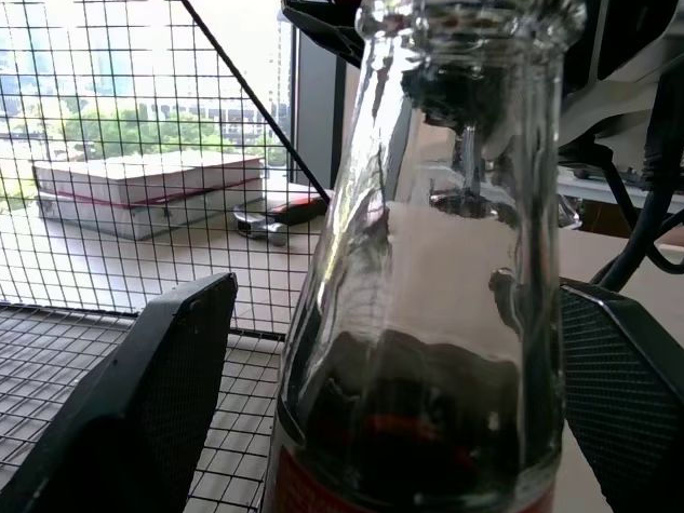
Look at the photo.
> does the spot at (463, 264) sit further than 4 cm away from the lens
(Y/N)
Y.
> How much distance separates the camera from the spot at (539, 490) (centimeters)?
6.5
> Measure the spot at (647, 343) to the spot at (539, 490), straight line. Use centimeters.
2.8
> In this picture, how far from the camera is the spot at (98, 264) (centimeters)?
38.3
> In this picture, how far from the camera is the spot at (39, 335) (centimeters)?
26.8
> Okay, how far behind the spot at (647, 343) does the spot at (601, 134) sit (centimeters)?
9.9
> What is the distance between the spot at (98, 264) and the spot at (601, 134), measured point to point (centimeters)?
39.2
